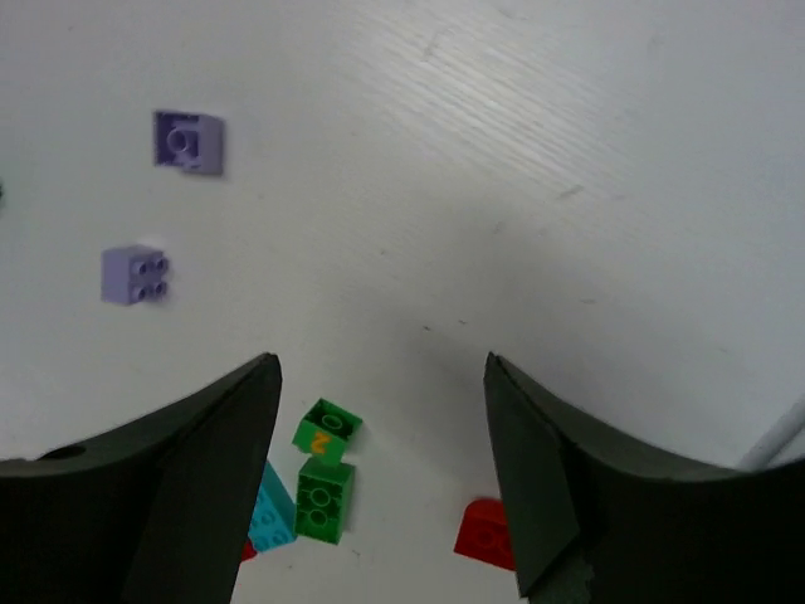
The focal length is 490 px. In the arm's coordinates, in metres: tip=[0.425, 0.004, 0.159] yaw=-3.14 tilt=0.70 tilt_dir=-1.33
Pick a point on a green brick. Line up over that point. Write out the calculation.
Green brick: at (325, 485)
Where the gripper would land: (442, 287)
Error right in the image ~ -0.070 m
Error up in the image ~ -0.128 m
Image right, in the arm's axes = (cos(yaw), sin(yaw)) = (cos(-3.14), sin(-3.14)) = (-1.000, -0.002)
Image up, in the arm's axes = (-sin(yaw), cos(yaw)) = (0.002, -1.000)
Move = error right * image right + error up * image up = -0.070 * (-1.000, -0.002) + (-0.128) * (0.002, -1.000) = (0.070, 0.128) m
Goal = tip + move = (0.425, 0.004) + (0.070, 0.128) = (0.495, 0.132) m
Length of the move = sqrt(0.070**2 + 0.128**2) = 0.146 m
Lined up before the move (within 0.02 m)? 0.146 >= 0.02, so no
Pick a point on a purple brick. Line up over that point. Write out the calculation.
Purple brick: at (135, 269)
Where the gripper would land: (442, 287)
Error right in the image ~ -0.183 m
Error up in the image ~ 0.008 m
Image right, in the arm's axes = (cos(yaw), sin(yaw)) = (cos(-3.14), sin(-3.14)) = (-1.000, -0.002)
Image up, in the arm's axes = (-sin(yaw), cos(yaw)) = (0.002, -1.000)
Move = error right * image right + error up * image up = -0.183 * (-1.000, -0.002) + 0.008 * (0.002, -1.000) = (0.183, -0.008) m
Goal = tip + move = (0.425, 0.004) + (0.183, -0.008) = (0.608, -0.004) m
Length of the move = sqrt(0.183**2 + (-0.008)**2) = 0.183 m
Lined up before the move (within 0.02 m)? 0.183 >= 0.02, so no
